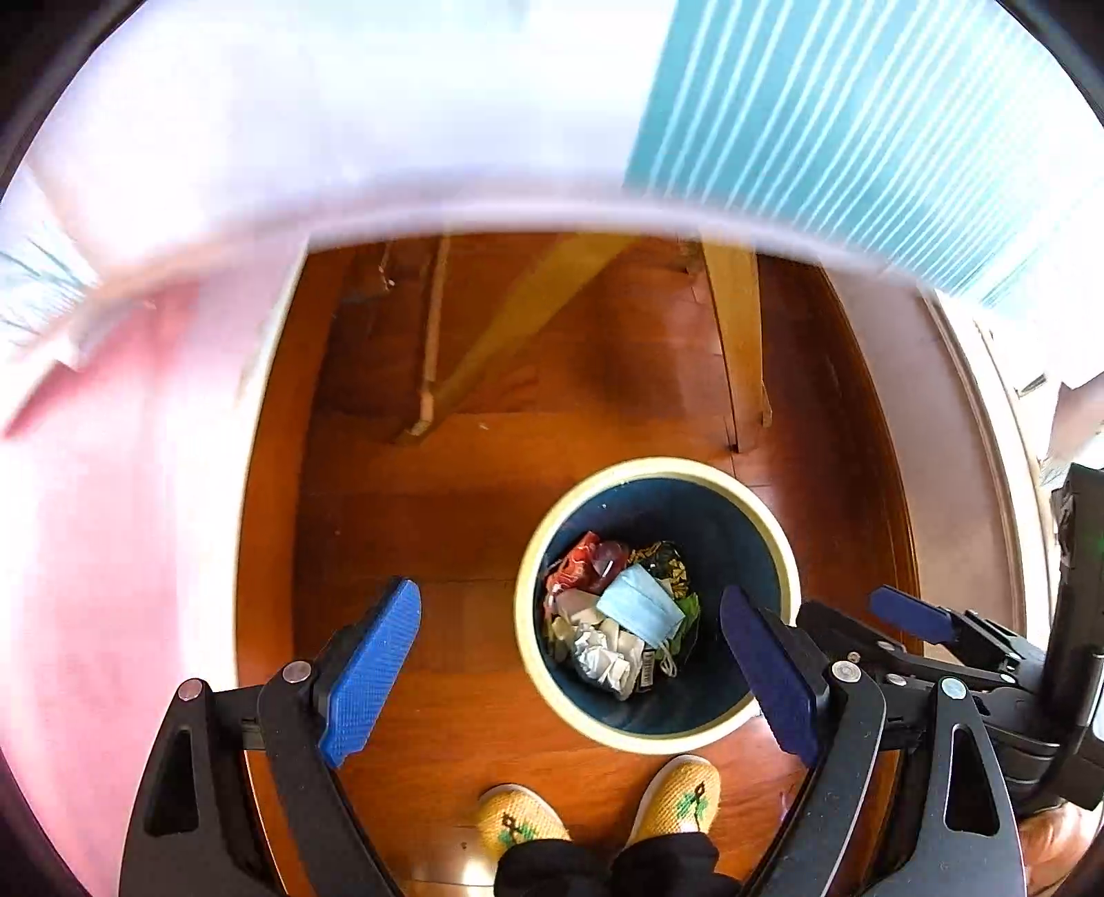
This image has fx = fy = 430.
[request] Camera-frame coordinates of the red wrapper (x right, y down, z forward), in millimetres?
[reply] [14, 96, 463]
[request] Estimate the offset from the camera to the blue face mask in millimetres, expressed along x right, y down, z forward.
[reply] [77, 149, 448]
